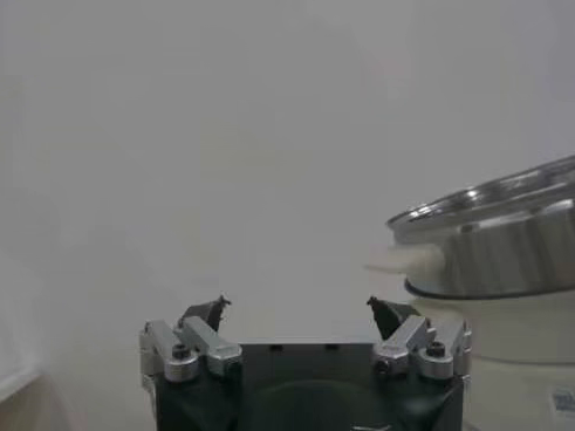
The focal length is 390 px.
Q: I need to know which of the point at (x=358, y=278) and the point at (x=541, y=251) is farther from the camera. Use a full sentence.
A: From the camera's viewpoint, the farther of the point at (x=358, y=278) and the point at (x=541, y=251) is the point at (x=358, y=278).
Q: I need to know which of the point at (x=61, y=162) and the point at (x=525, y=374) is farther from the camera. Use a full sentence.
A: From the camera's viewpoint, the farther of the point at (x=61, y=162) and the point at (x=525, y=374) is the point at (x=61, y=162).
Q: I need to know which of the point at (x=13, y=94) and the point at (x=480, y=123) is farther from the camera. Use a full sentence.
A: From the camera's viewpoint, the farther of the point at (x=13, y=94) and the point at (x=480, y=123) is the point at (x=480, y=123).
